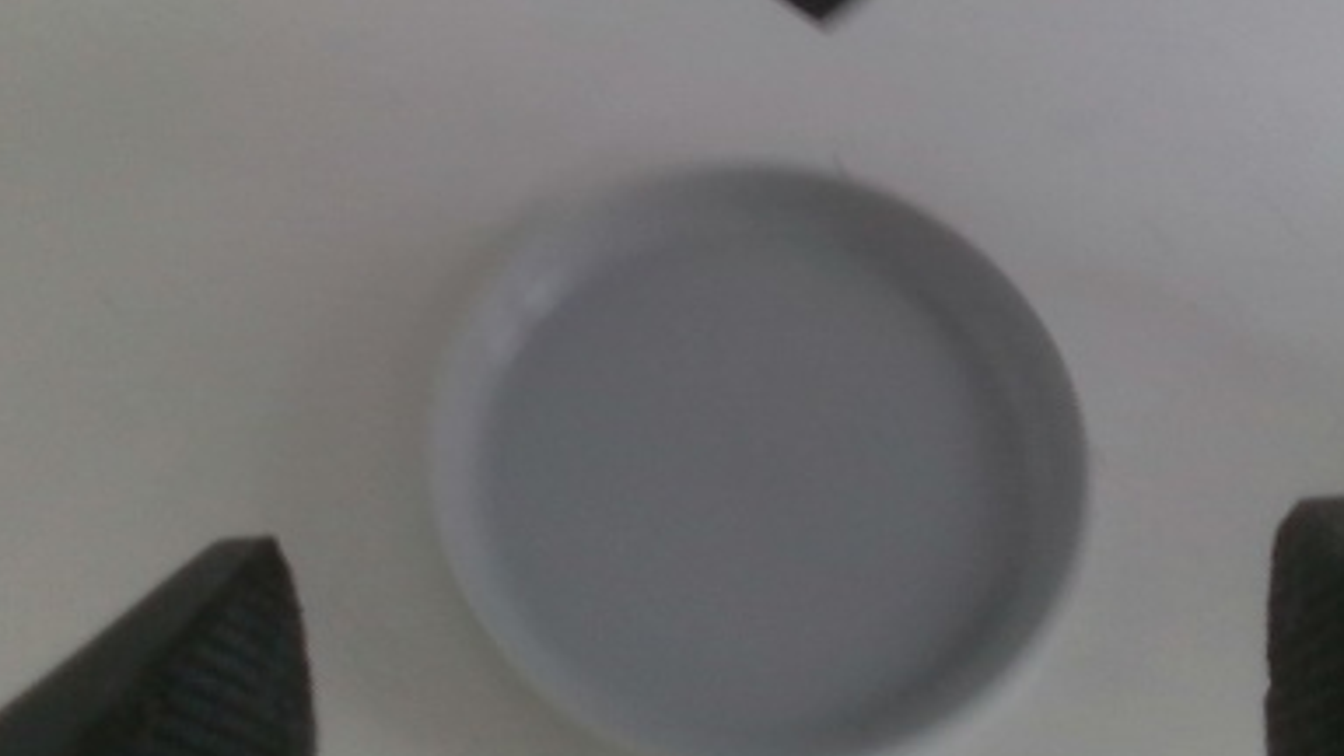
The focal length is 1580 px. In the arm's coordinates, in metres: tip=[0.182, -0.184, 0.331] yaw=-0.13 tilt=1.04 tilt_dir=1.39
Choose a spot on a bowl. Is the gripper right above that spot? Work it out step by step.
Bowl: at (785, 551)
Spot straight below the gripper: below the image
Offset right in the image ≈ 0.029 m
Offset up in the image ≈ 0.165 m
Image right, in the arm's axes = (cos(yaw), sin(yaw)) = (cos(-0.13), sin(-0.13)) = (0.992, -0.130)
Image up, in the arm's axes = (-sin(yaw), cos(yaw)) = (0.130, 0.992)
Move = offset right * image right + offset up * image up = 0.029 * (0.992, -0.130) + 0.165 * (0.130, 0.992) = (0.050, 0.160) m
Goal = tip + move = (0.182, -0.184) + (0.050, 0.160) = (0.232, -0.024) m
Length of the move = sqrt(0.050^2 + 0.160^2) = 0.168 m
Lined up (within 0.02 m)? 0.168 >= 0.02, so no
